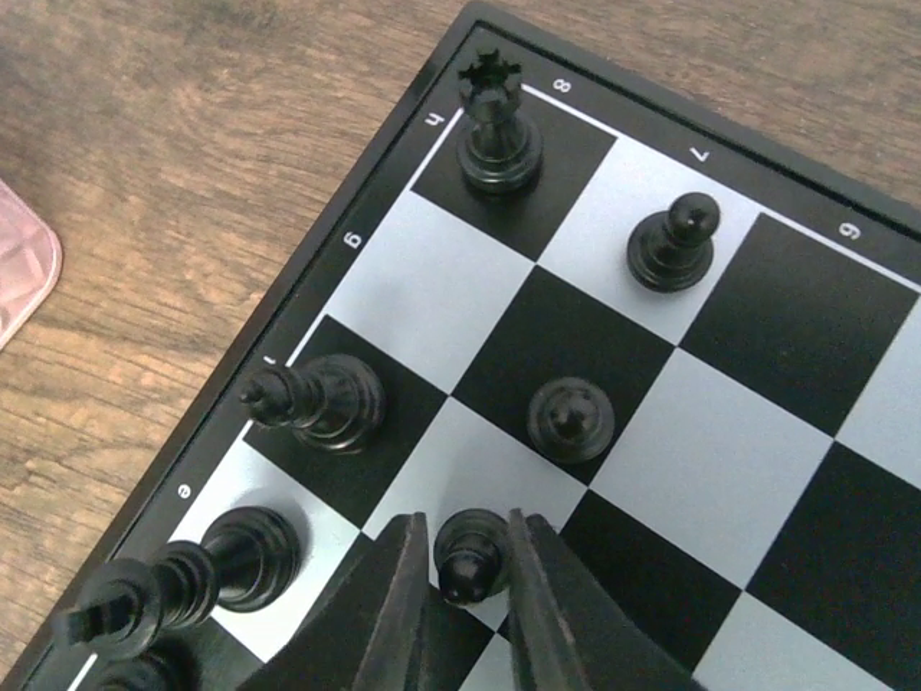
- Does the black pawn at (669, 248) appear on the right-hand side relative to the gripper? Yes or no?
- yes
- How far is the board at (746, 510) displaced sideways from the gripper fingers? A rough figure will do.
- 5 centimeters to the right
